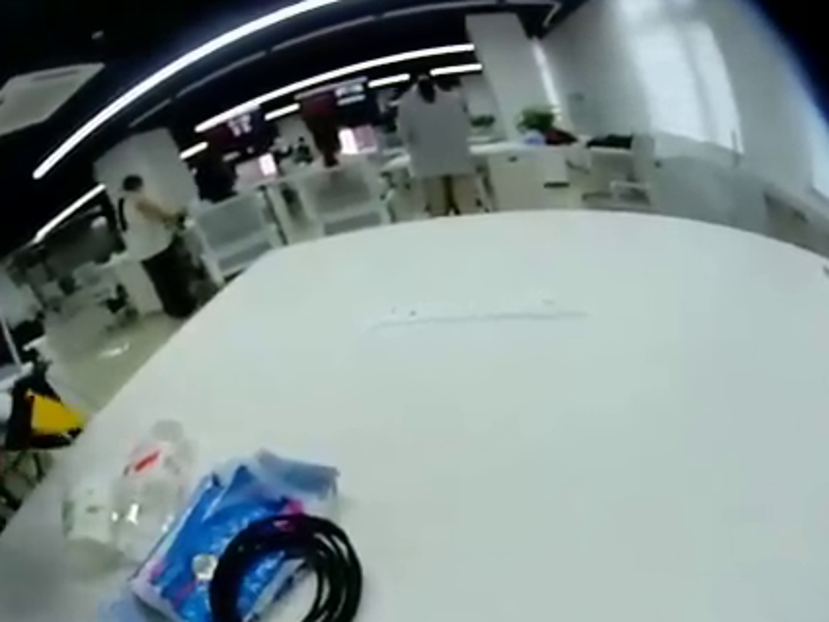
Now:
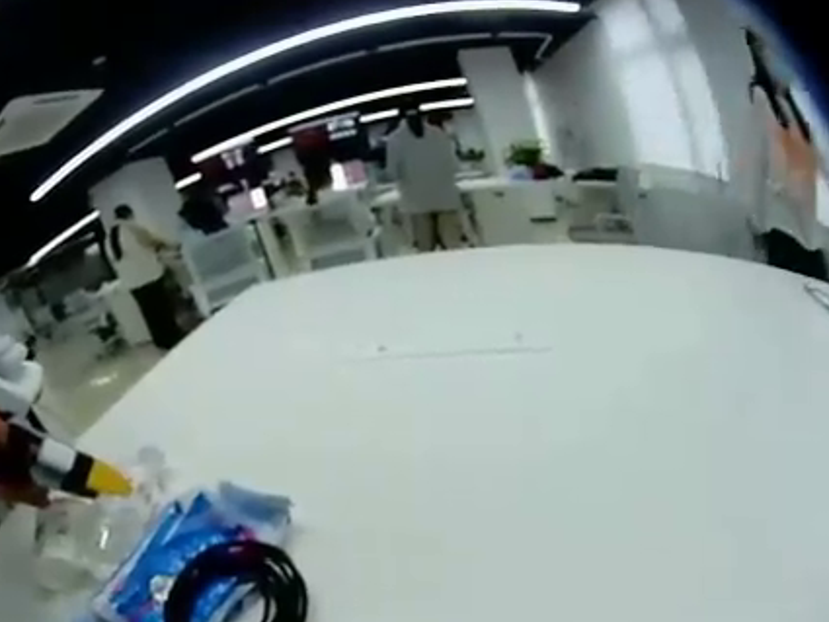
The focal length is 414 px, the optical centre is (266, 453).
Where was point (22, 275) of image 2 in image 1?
[28, 252]
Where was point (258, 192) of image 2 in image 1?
[267, 158]
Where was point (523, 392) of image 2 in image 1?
[560, 360]
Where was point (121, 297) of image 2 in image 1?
[131, 268]
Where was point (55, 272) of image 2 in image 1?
[62, 246]
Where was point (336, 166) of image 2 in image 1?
[346, 132]
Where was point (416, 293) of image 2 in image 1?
[441, 257]
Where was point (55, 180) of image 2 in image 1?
[57, 156]
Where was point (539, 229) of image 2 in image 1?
[552, 194]
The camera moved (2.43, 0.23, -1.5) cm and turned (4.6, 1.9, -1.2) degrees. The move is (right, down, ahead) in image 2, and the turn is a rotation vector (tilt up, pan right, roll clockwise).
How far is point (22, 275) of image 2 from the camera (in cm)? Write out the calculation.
Match in image 1: (28, 252)
Lens distortion: too large to triangulate
Depth ≈ 408.8 cm
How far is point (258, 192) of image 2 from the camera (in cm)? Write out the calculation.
Match in image 1: (267, 158)
Lens distortion: too large to triangulate
Depth ≈ 319.6 cm
